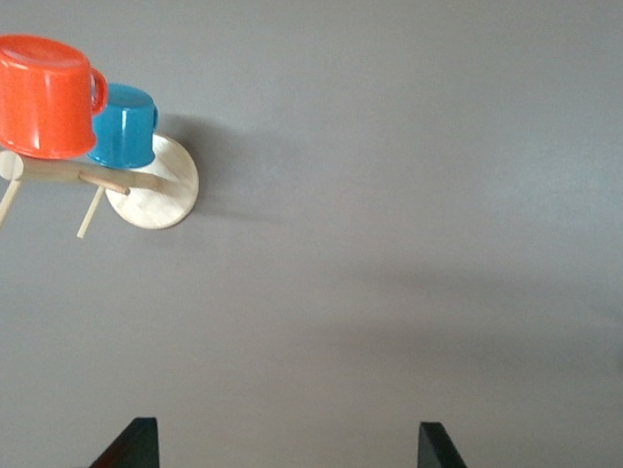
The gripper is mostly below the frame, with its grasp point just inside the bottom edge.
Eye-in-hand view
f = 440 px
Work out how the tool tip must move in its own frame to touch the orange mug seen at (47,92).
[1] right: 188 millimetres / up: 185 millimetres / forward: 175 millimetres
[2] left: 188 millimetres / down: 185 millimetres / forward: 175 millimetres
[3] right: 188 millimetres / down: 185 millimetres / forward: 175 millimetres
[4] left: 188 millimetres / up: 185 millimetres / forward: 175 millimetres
4

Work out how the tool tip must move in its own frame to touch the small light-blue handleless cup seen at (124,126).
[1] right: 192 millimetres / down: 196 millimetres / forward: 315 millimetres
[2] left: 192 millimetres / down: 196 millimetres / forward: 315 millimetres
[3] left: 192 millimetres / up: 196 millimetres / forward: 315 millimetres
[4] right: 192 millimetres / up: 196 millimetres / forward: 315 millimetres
3

